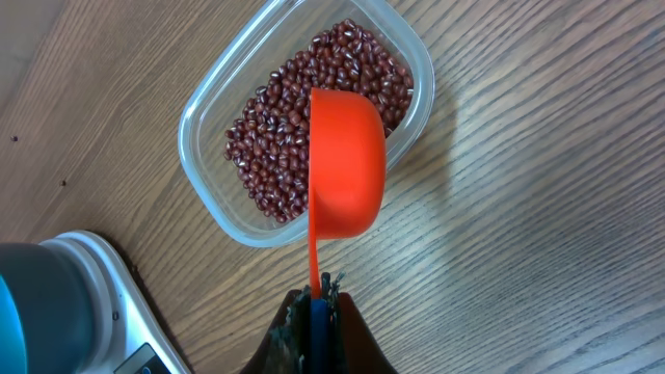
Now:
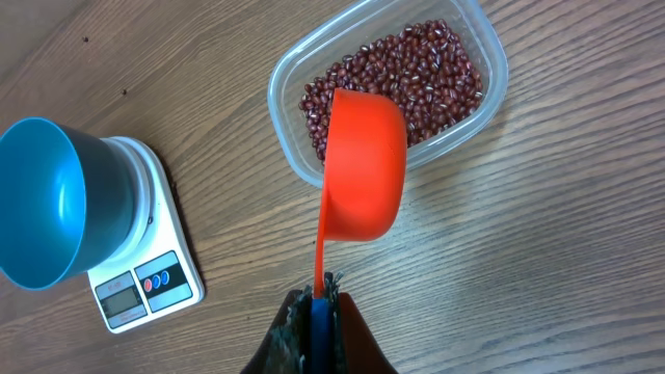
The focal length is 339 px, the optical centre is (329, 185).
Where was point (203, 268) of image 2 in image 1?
[185, 352]
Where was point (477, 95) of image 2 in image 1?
[409, 92]
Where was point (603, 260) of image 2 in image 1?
[614, 241]
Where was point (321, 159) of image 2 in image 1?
[263, 210]
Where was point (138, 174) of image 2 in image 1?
[89, 270]
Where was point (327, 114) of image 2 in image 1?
[257, 158]
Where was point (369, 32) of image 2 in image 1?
[272, 56]
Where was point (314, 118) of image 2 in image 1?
[244, 166]
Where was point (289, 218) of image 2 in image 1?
[257, 277]
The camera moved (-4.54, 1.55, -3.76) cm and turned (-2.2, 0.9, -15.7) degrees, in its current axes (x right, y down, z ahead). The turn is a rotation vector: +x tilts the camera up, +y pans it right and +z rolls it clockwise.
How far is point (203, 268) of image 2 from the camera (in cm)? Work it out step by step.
Same point in image 1: (185, 352)
Lens distortion: small
Corrected for the turn = (185, 352) rotated by (2.2, -0.9, 15.7) degrees = (143, 292)
Parallax in x = 143 - 203 = -60 px
Pixels from centre = 143 - 329 = -186 px
Depth = (focal length * move right - pixels from centre * move ahead) / parallax = (339 * (-4.54) - (-186) * (-3.76)) / (-60) = (-1539.06 - 699.36) / (-60) = -2238.42 / (-60) = 37.3 cm
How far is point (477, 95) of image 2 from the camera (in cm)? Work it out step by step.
Same point in image 1: (409, 92)
Lens distortion: small
Corrected for the turn = (409, 92) rotated by (2.2, -0.9, 15.7) degrees = (428, 103)
Parallax in x = 428 - 477 = -49 px
Pixels from centre = 428 - 329 = 99 px
Depth = (focal length * move right - pixels from centre * move ahead) / parallax = (339 * (-4.54) - 99 * (-3.76)) / (-49) = (-1539.06 - (-372.24)) / (-49) = -1166.82 / (-49) = 23.8 cm
